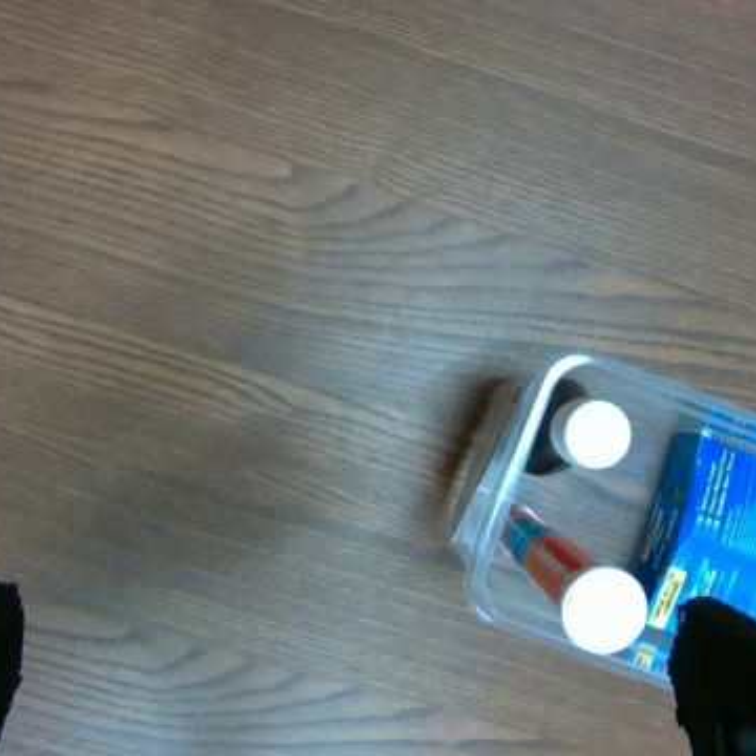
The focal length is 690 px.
how far from the container at [591, 502] are the gripper tips right now
(in mm) Reply in plain English.
Answer:
Looks like 351 mm.
